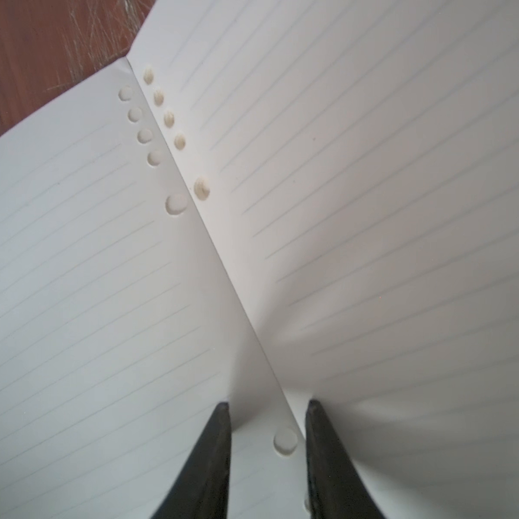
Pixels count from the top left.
Up or down relative to the camera picture to get the arm pointing at the notebook at 369,206?

up

If you want to line up with the page at 81,339, is it a left or a right move?

left

In the eye-in-hand camera, how far vertically is the page at 81,339 from the gripper's approach line?

0.009 m up

The notebook at 369,206 is on the left or the right of the end effector?

right

